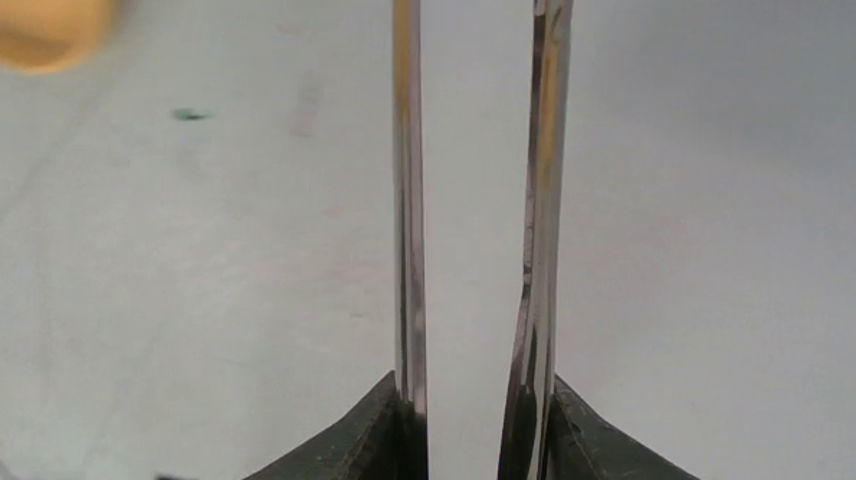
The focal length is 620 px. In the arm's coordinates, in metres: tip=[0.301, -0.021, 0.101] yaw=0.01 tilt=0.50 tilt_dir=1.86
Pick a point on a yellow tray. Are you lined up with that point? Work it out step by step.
Yellow tray: at (20, 13)
Where the gripper would land: (510, 256)
Gap right in the picture ≈ -0.178 m
Gap up in the picture ≈ 0.088 m
Picture right, in the arm's axes = (cos(yaw), sin(yaw)) = (cos(0.01), sin(0.01)) = (1.000, 0.010)
Picture up, in the arm's axes = (-sin(yaw), cos(yaw)) = (-0.010, 1.000)
Move = gap right * picture right + gap up * picture up = -0.178 * (1.000, 0.010) + 0.088 * (-0.010, 1.000) = (-0.179, 0.086) m
New position = tip + move = (0.301, -0.021) + (-0.179, 0.086) = (0.122, 0.065) m
Distance to move = sqrt((-0.179)^2 + 0.086^2) = 0.199 m
Lined up (within 0.02 m)? 0.199 >= 0.02, so no
